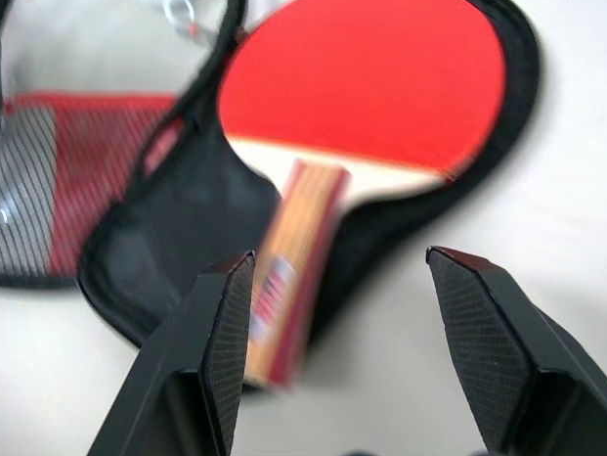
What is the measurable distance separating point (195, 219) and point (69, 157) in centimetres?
9.8

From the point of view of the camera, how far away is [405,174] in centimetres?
18.5

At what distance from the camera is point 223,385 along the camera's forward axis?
6.9cm

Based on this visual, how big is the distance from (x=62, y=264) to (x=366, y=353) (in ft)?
0.525

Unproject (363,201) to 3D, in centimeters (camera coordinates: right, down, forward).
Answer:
(2.9, -1.3, 18.5)

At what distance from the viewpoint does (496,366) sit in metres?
0.070

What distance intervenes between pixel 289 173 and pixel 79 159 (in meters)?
0.130

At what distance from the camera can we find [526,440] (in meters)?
0.066

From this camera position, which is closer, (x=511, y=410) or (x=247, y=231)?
(x=511, y=410)

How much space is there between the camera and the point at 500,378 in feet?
0.224

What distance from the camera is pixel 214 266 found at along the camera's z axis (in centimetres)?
8.6

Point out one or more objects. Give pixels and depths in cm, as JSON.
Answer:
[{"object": "handle", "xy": [288, 274], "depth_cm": 16.6}]

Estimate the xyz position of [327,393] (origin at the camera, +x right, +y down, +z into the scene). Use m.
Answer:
(0.010, 0.067, 0.155)

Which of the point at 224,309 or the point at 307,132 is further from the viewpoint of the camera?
the point at 307,132

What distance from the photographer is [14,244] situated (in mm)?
208

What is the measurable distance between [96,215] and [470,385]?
197 millimetres

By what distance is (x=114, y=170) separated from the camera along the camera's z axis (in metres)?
0.216

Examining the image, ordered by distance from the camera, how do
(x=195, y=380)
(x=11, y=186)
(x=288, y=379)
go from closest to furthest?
(x=195, y=380)
(x=288, y=379)
(x=11, y=186)
